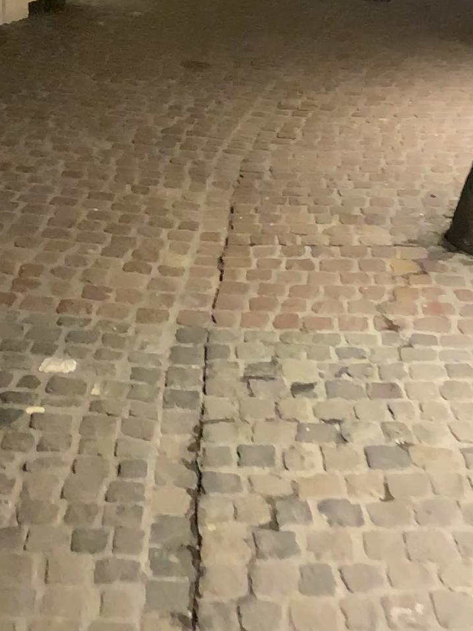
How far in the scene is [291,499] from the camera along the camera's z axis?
7.69 ft

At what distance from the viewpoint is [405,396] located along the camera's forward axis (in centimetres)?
275

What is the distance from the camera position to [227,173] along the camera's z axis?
14.1 ft

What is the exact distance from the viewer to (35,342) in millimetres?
2916

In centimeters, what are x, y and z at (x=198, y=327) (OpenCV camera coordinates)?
(-11, 3, 308)

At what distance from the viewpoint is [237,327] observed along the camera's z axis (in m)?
3.09

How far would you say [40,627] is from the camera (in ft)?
6.41

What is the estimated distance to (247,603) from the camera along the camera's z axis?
80.7 inches

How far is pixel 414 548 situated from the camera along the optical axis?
7.21 ft

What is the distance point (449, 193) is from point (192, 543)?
7.85 feet

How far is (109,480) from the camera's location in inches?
93.5

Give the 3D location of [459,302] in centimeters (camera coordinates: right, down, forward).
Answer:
(69, -4, 325)

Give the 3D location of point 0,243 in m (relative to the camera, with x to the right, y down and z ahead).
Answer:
(-0.80, -0.24, 3.54)
